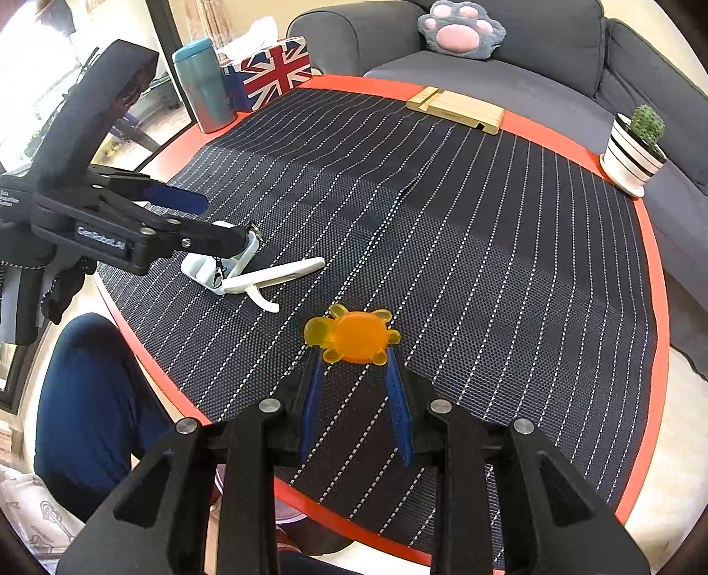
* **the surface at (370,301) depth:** 7.3 inches
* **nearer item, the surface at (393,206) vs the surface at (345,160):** the surface at (393,206)
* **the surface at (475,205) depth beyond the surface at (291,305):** 1.2 inches
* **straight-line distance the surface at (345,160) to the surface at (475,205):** 5.4 inches
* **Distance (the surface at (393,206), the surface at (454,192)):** 2.5 inches
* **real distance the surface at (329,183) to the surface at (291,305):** 4.7 inches
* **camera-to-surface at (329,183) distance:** 9.5 inches
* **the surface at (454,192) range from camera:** 9.1 inches
